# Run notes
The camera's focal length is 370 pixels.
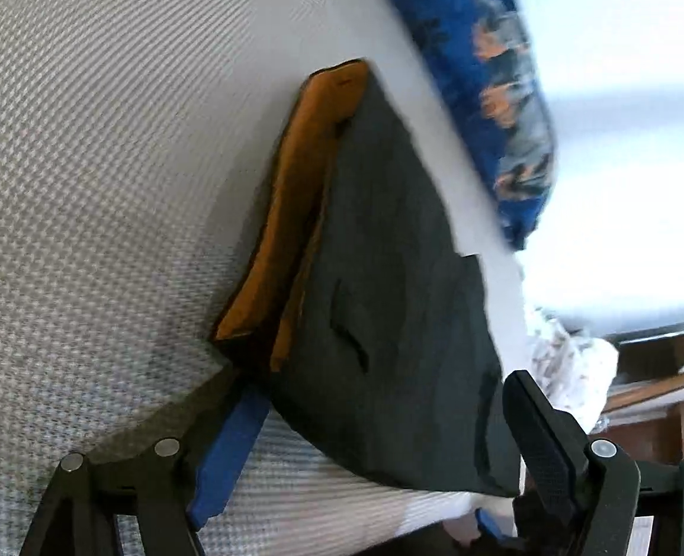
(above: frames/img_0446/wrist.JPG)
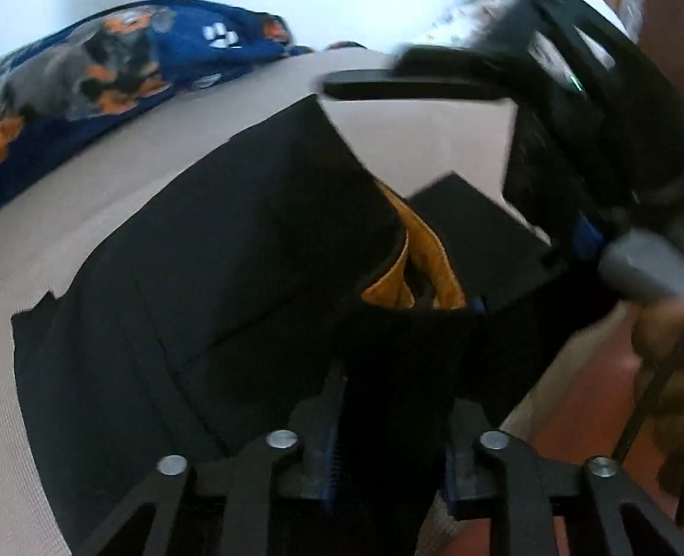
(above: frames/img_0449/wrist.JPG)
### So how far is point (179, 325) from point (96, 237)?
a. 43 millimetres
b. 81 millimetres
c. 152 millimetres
c. 152 millimetres

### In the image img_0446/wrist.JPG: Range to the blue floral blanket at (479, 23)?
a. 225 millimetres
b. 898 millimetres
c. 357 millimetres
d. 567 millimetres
c. 357 millimetres

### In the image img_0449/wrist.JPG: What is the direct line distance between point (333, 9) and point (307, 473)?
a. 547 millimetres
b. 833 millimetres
b. 833 millimetres

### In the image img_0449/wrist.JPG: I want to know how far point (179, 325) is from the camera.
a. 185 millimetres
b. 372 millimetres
a. 185 millimetres

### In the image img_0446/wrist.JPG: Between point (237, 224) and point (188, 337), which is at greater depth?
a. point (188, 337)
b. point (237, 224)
b. point (237, 224)

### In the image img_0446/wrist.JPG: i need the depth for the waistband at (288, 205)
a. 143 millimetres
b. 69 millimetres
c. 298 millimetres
a. 143 millimetres

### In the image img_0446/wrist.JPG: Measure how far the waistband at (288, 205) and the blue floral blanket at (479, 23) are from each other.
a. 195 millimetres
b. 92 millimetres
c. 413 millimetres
c. 413 millimetres

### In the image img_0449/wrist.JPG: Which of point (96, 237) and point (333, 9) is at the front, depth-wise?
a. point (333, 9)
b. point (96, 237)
b. point (96, 237)

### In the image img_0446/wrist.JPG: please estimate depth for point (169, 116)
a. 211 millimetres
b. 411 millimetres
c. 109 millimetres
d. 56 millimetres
c. 109 millimetres

